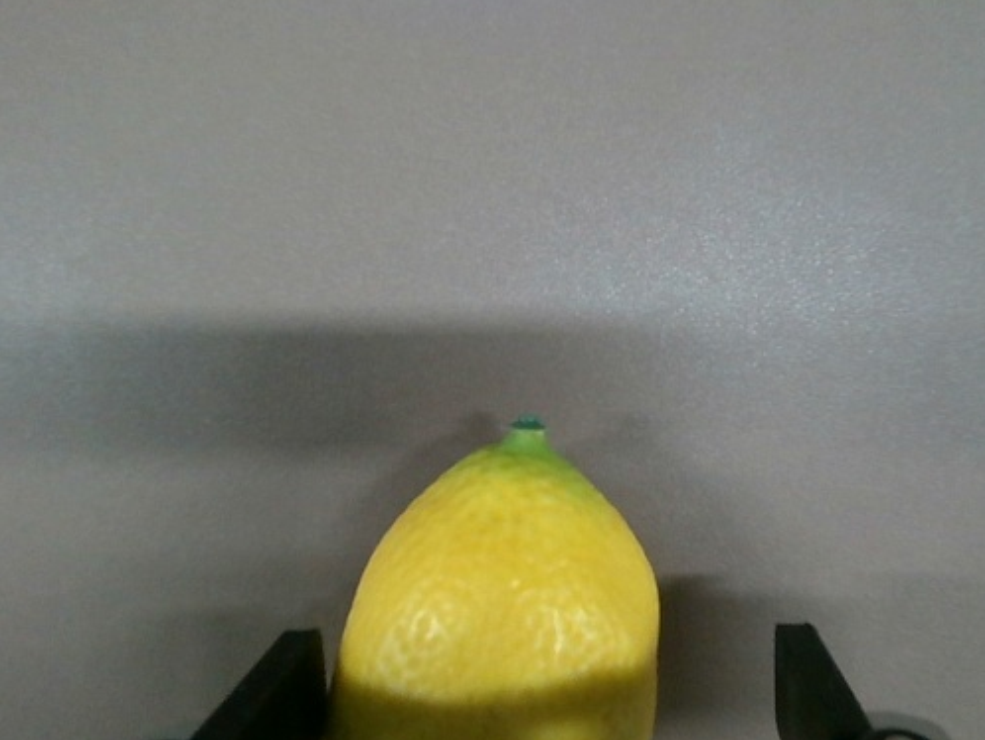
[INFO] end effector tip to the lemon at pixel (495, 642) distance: 43 millimetres
